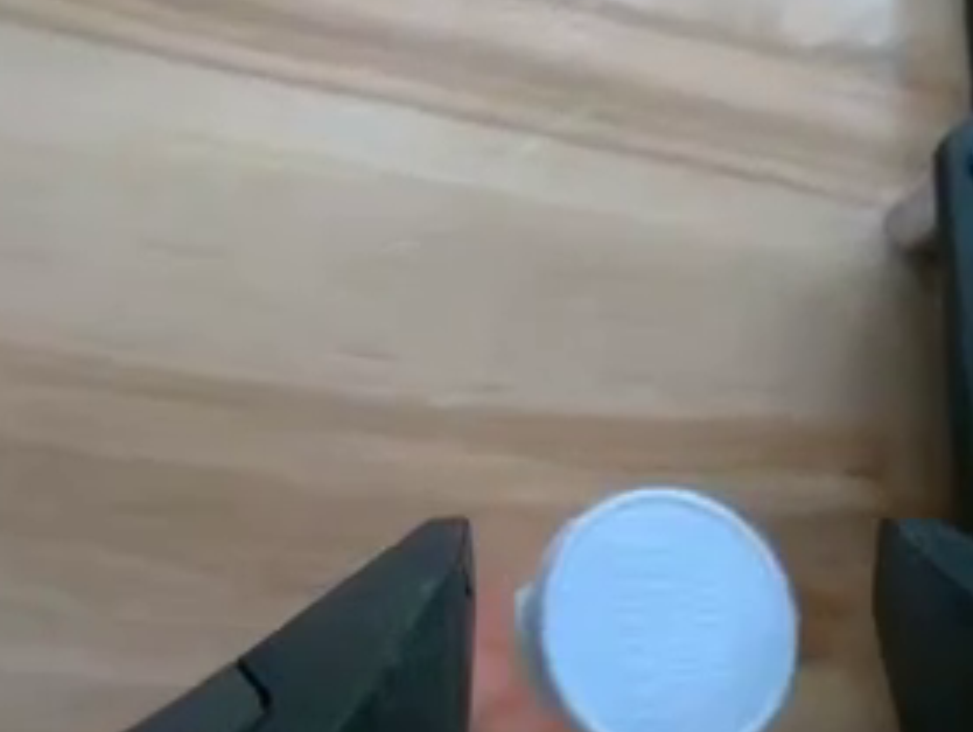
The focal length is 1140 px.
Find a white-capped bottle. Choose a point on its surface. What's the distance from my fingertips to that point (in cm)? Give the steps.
Where the fingertips would meet: at (696, 559), depth: about 10.9 cm
White-capped bottle: at (663, 632), depth: about 10.9 cm
Ahead = object depth - fingertip depth = 10.9 - 10.9 = 0.0 cm
Right of the fingertips: about -0.3 cm
Down from the fingertips: about 0.7 cm
Straight-line distance = sqrt(ahead^2 + right^2 + down^2) = sqrt(0.0^2 + (-0.3)^2 + 0.7^2) = 0.8 cm
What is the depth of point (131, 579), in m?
0.154
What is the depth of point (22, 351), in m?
0.158
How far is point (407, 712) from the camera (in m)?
0.079
